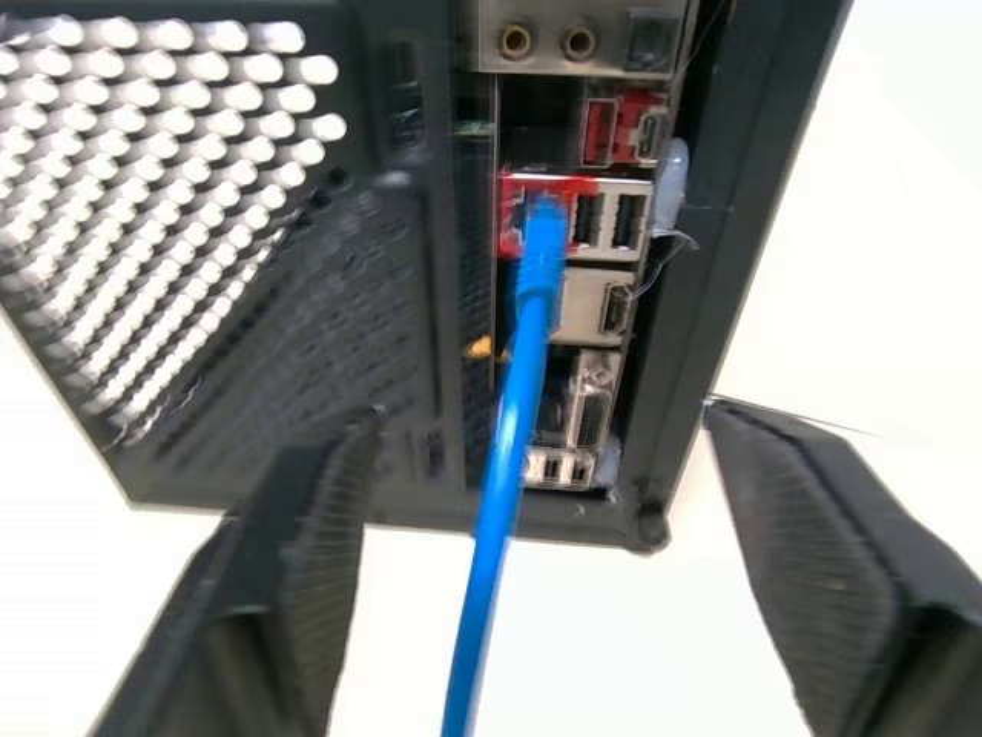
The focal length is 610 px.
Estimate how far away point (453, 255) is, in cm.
14.5
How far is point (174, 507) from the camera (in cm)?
21.7
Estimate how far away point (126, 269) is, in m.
0.162
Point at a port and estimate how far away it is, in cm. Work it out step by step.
Position in the image: (599, 111)
Endpoints: (594, 167), (601, 100)
Span in the image = sqrt((601 - 594)^2 + (167 - 100)^2) = 67 px
Physical span: about 1.3 cm
Depth = focal length * physical span / span in the image = 610 * 1.3 / 67 = 11.8 cm
